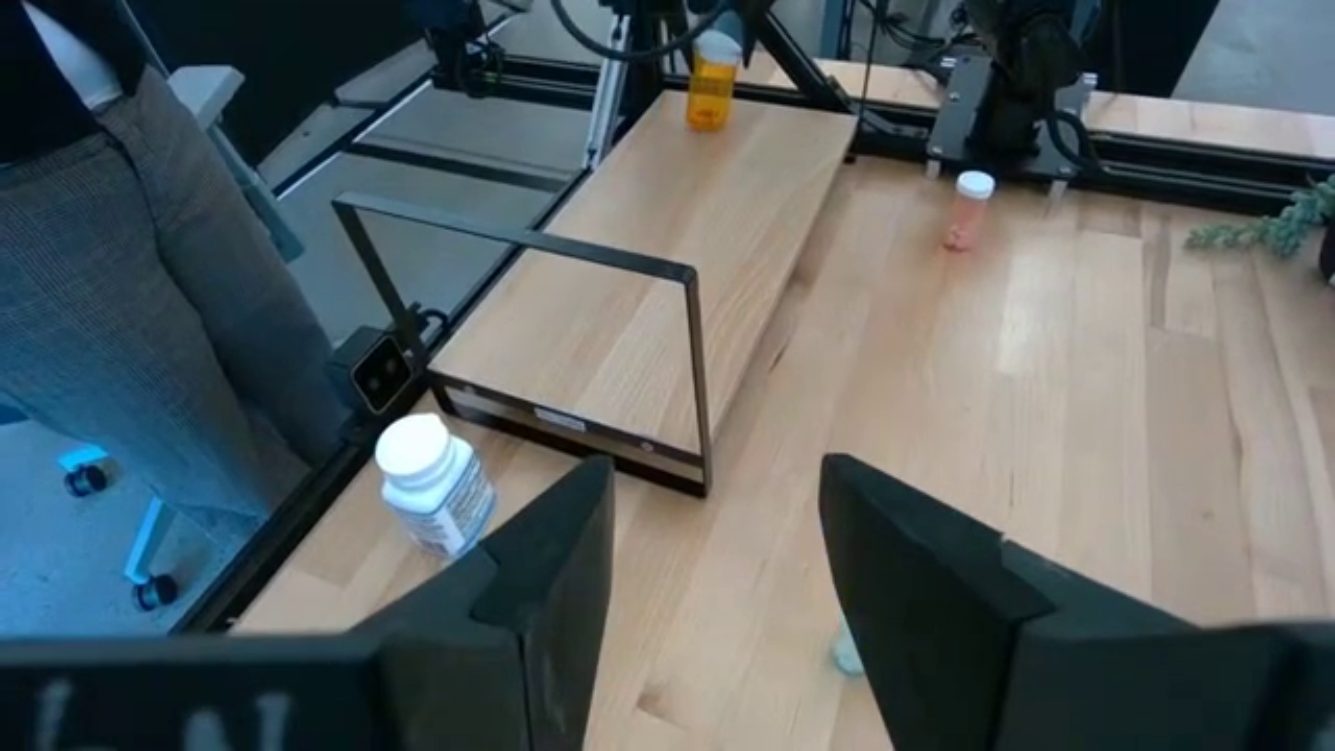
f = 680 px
<question>A point one quarter of the way from the white round bottle cap located at x=414, y=439 toward the orange white-capped bottle located at x=975, y=186 lies on which side of the white round bottle cap located at x=414, y=439, right or left?
(A) left
(B) right</question>
<answer>B</answer>
<question>Looking from the camera, where would a wedge on the orange white-capped bottle located at x=975, y=186 stop it from drifting sideways into the white round bottle cap located at x=414, y=439, right or left?
(A) left
(B) right</question>
<answer>A</answer>
<question>Cutting away the image from the bottom up, is the orange white-capped bottle located at x=975, y=186 gone before the white round bottle cap located at x=414, y=439?
(A) no
(B) yes</question>
<answer>A</answer>
